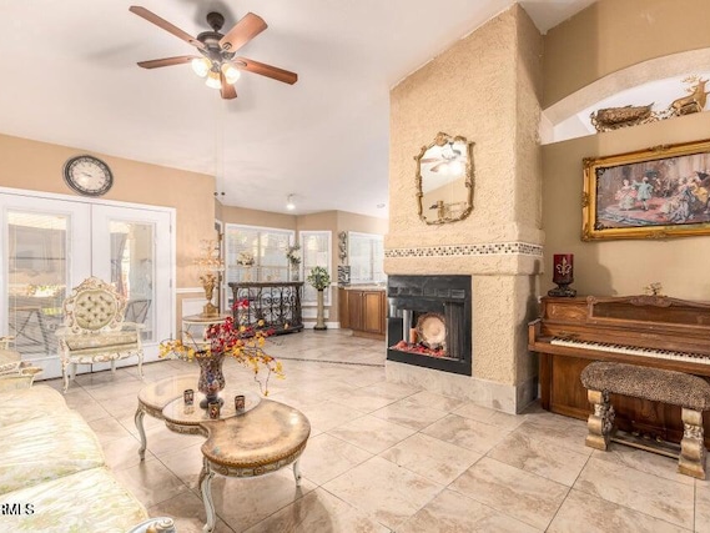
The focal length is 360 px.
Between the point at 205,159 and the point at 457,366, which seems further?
the point at 205,159

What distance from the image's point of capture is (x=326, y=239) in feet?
26.7

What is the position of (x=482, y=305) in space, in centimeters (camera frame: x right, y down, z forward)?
(114, 35, 327)

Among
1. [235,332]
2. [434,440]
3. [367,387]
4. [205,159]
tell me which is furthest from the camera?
[205,159]

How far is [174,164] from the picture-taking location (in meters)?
5.11

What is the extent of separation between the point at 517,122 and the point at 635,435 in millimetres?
2574

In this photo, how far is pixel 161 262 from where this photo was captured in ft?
16.6

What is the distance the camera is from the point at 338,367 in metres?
4.63

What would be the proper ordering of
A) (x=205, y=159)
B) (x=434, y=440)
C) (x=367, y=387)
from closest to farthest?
(x=434, y=440) → (x=367, y=387) → (x=205, y=159)

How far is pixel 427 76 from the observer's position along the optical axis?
145 inches

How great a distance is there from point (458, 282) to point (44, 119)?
464 cm

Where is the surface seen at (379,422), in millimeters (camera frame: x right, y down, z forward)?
(197, 1260, 2906)

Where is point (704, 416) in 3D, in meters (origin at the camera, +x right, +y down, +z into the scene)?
(2.39, 1.03, 2.52)

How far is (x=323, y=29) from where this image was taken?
294cm

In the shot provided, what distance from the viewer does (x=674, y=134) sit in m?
2.92

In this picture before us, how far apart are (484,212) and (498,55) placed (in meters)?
1.37

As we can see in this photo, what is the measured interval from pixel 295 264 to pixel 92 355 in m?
4.71

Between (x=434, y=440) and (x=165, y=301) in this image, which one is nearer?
(x=434, y=440)

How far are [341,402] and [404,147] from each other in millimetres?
2709

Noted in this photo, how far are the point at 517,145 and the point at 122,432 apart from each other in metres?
3.96

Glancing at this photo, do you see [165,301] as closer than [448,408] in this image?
No

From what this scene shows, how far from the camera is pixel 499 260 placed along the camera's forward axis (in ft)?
10.2

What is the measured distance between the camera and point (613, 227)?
317cm
